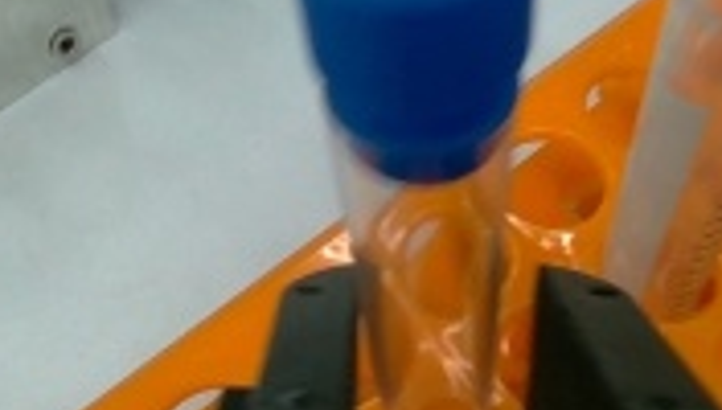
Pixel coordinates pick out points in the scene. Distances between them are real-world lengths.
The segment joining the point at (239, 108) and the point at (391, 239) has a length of 16 centimeters.
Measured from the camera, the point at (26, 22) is 21 centimeters away.
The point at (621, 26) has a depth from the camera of 16 centimeters.
